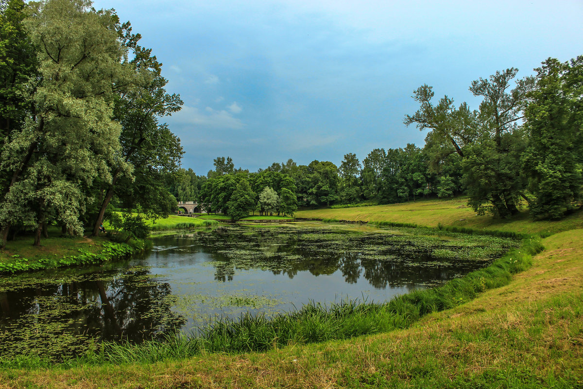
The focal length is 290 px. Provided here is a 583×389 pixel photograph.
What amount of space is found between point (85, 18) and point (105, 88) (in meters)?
3.40

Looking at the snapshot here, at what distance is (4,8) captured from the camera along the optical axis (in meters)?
17.2

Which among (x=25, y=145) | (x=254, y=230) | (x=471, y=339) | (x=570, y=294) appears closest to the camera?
(x=471, y=339)

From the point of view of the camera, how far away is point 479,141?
96.2 feet

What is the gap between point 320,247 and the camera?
23.0 m

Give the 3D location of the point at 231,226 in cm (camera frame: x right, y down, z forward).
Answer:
(-1042, 548, 5012)

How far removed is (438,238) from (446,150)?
11.3 metres

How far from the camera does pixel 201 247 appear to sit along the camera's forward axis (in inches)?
961

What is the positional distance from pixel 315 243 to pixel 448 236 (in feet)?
42.3

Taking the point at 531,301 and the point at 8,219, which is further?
the point at 8,219

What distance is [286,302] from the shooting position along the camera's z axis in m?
10.1

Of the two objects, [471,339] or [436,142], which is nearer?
[471,339]

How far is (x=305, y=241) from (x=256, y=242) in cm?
455

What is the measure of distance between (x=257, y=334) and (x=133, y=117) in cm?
2076

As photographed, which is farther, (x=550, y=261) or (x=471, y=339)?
(x=550, y=261)

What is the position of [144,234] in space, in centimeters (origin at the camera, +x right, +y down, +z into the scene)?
(-1207, 324, 2383)

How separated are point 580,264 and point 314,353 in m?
10.4

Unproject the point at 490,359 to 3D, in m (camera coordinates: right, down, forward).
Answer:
(2.88, 2.37, 4.20)

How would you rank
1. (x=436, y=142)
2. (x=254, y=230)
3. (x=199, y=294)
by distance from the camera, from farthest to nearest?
(x=254, y=230) → (x=436, y=142) → (x=199, y=294)

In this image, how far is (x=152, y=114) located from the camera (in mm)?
21578

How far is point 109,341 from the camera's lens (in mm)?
7129

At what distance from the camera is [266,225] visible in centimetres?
4988

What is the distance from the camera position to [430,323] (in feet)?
21.3
